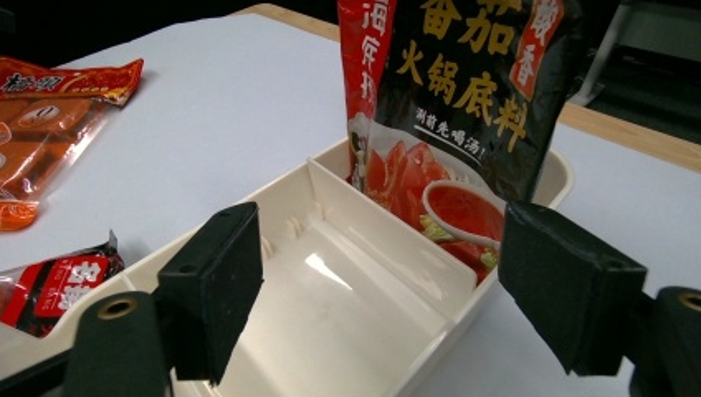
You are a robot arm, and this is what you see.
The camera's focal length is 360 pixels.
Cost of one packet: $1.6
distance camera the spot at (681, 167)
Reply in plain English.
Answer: Looks like 298 mm.
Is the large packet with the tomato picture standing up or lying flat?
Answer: It is standing up, leaning slightly.
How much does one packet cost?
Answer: $1.6
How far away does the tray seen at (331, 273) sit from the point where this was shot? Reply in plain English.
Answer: The depth is 238 mm.
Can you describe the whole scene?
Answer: A cream-coloured divided tray sits on a white tabletop, with a large black-and-red food packet in one of its sections. Other packaged items lie to the left, and two dark gripper fingers reach in from the bottom of the view.
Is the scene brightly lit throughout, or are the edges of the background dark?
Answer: The background edges are dark
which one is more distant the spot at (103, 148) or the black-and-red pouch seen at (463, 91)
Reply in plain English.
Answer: The farther one is the spot at (103, 148).
